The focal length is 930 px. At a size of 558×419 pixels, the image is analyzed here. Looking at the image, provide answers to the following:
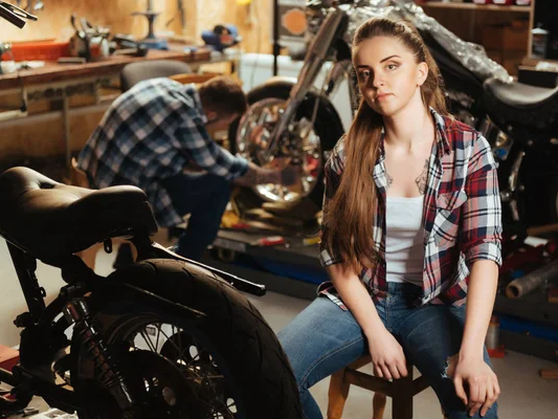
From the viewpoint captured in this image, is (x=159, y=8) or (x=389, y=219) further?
(x=159, y=8)

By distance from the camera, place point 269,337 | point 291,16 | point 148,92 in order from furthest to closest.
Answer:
point 291,16 → point 148,92 → point 269,337

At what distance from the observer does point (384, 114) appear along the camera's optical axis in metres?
2.21

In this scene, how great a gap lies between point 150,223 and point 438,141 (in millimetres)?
702

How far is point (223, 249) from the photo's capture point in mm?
4254

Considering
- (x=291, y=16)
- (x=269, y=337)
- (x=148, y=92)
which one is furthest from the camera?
(x=291, y=16)

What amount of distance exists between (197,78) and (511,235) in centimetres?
183

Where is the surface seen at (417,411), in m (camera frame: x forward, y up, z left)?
(3.02, -0.65, -0.45)

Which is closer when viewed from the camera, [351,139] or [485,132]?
[351,139]

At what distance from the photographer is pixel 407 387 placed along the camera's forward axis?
7.66 ft

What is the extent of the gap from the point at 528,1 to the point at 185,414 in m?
4.79

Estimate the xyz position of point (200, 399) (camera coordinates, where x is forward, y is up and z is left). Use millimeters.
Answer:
(2010, -409, 169)

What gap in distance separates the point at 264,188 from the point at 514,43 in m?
2.30

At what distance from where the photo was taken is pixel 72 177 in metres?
3.88

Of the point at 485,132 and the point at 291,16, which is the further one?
the point at 291,16

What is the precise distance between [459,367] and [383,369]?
0.68ft

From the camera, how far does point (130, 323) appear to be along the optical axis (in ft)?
6.70

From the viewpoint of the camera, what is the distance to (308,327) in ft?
7.19

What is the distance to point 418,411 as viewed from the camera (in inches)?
119

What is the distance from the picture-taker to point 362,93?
2.21 meters

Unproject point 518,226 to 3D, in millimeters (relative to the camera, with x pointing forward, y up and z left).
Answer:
(3630, -67, -932)

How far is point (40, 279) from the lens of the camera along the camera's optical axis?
421cm

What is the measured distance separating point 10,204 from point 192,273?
1.66 ft
